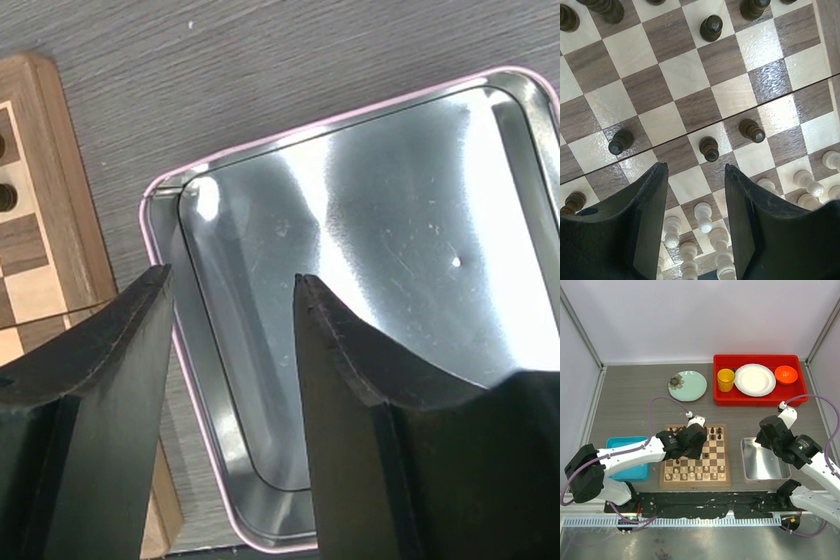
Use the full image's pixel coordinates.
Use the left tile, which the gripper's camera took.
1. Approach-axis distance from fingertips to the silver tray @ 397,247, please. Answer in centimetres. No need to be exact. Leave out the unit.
9
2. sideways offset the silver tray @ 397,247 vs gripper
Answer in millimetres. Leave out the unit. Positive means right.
81
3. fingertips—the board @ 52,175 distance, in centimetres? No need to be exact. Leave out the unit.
18
